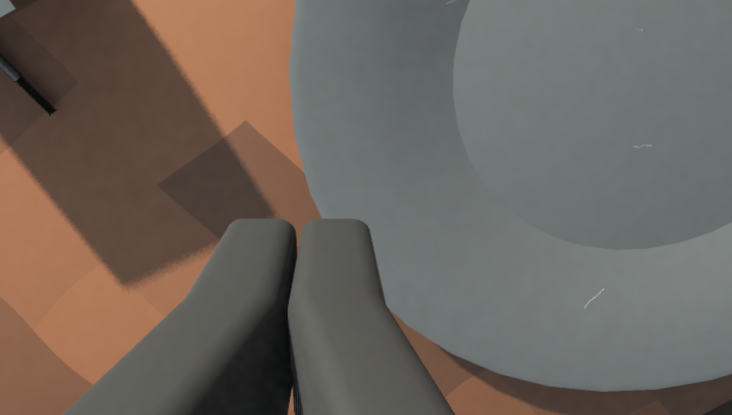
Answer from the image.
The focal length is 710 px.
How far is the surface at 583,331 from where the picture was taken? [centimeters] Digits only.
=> 22.7
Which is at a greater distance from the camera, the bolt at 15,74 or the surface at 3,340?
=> surface at 3,340
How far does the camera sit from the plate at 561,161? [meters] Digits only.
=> 0.210
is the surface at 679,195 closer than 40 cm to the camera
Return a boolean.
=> True
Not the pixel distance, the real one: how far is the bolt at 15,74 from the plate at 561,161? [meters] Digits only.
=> 0.157
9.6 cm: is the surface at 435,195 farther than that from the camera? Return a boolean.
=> True
